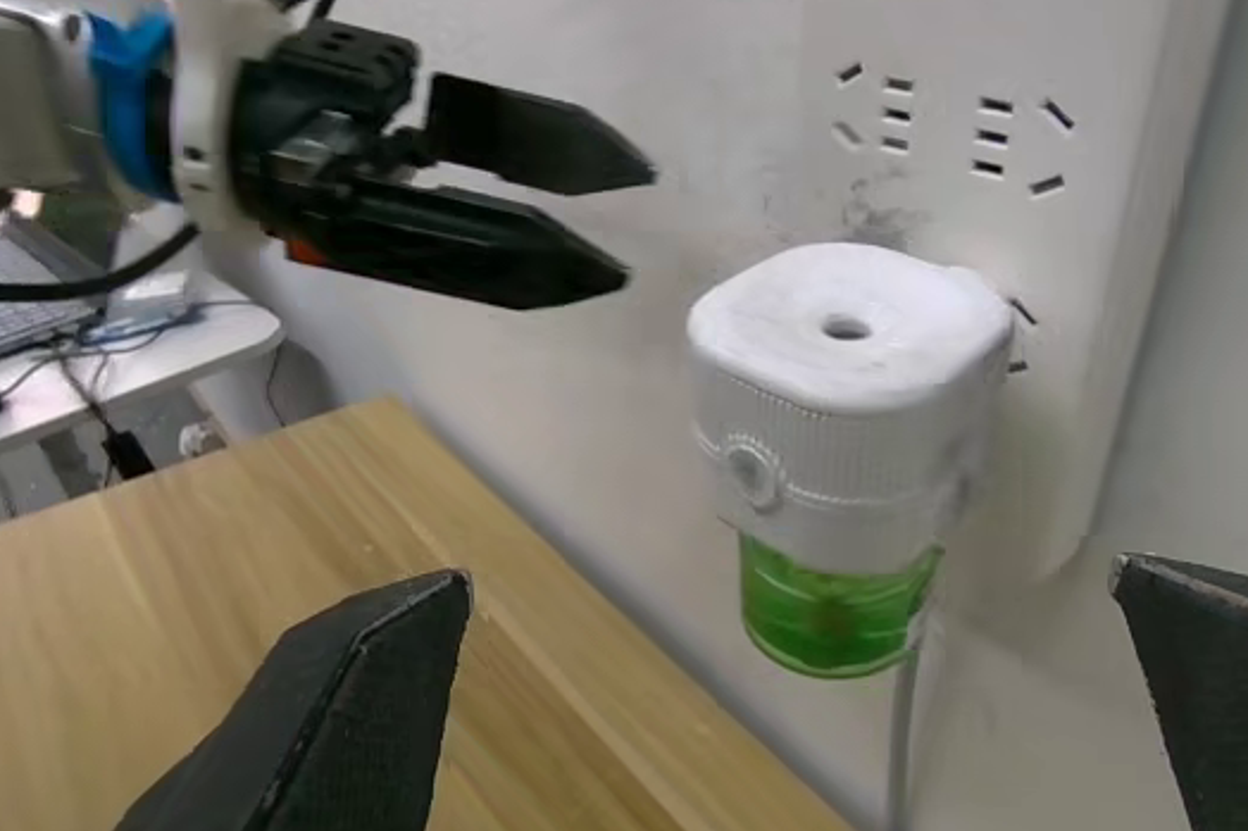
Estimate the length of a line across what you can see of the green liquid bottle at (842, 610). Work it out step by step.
Physical size ≈ 4.2 cm
Edge pixels: (744, 604), (918, 615)
Size in the image = √((918 − 744)² + (615 − 604)²) = 174 px
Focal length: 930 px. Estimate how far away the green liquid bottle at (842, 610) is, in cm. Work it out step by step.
Distance = focal length × physical size / size in the image = 930 × 4.2 / 174 = 22.4 cm
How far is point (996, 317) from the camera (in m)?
0.188
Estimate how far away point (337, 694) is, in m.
0.072
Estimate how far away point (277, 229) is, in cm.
24.5
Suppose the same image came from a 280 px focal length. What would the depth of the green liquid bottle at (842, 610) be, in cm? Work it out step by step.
Distance = focal length × physical size / size in the image = 280 × 4.2 / 174 = 6.8 cm
